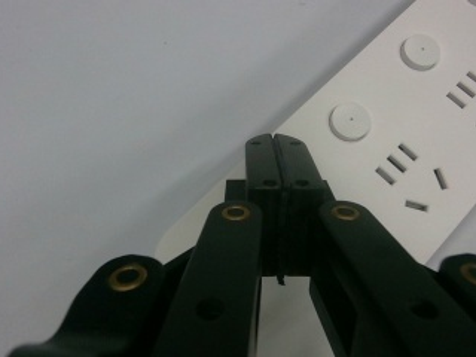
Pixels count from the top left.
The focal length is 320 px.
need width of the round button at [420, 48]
The width of the round button at [420, 48] is 1.6 cm.
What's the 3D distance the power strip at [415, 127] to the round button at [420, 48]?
Between the power strip at [415, 127] and the round button at [420, 48], the distance is 3.4 cm.
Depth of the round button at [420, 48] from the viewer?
The round button at [420, 48] sits 12.8 cm from the camera.
